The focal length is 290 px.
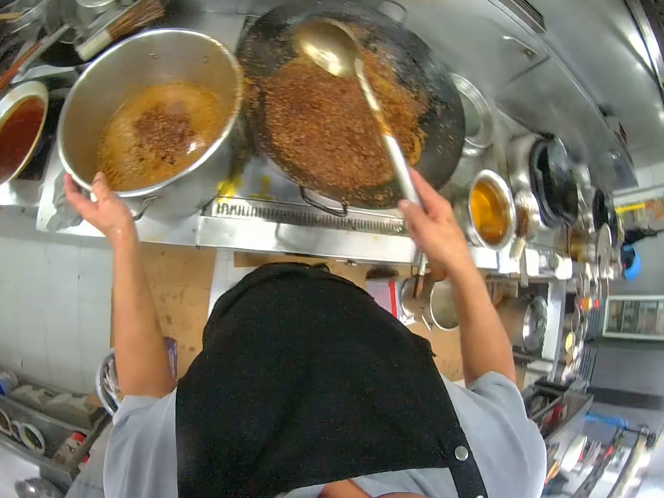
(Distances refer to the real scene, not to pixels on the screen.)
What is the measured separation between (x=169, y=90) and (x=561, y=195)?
189.1cm

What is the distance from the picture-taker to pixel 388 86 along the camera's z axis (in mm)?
786

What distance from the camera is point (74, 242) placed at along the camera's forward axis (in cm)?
111.7

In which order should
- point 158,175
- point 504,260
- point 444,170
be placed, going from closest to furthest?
point 158,175 < point 444,170 < point 504,260

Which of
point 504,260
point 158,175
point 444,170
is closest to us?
point 158,175

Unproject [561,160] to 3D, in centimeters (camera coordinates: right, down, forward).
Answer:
(141.6, -53.1, 126.0)

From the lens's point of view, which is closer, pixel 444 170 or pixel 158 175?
pixel 158 175

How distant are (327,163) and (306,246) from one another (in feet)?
0.83

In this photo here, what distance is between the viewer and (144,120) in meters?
0.52

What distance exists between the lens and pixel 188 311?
149.2 cm

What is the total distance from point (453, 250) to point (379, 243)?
476mm

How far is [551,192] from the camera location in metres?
1.21

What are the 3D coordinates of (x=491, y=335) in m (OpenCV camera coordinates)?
(0.258, 0.138, 0.392)

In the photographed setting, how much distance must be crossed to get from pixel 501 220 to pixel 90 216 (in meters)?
1.26

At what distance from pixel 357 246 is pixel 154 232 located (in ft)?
1.89

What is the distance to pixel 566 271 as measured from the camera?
1266 mm

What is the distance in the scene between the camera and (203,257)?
1.72m

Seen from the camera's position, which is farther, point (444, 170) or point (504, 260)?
point (504, 260)

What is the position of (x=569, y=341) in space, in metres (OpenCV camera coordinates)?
(1.595, 0.611, 1.331)

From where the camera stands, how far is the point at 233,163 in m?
0.70

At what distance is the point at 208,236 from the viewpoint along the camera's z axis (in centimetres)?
70.7

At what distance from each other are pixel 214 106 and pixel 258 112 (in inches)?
4.54
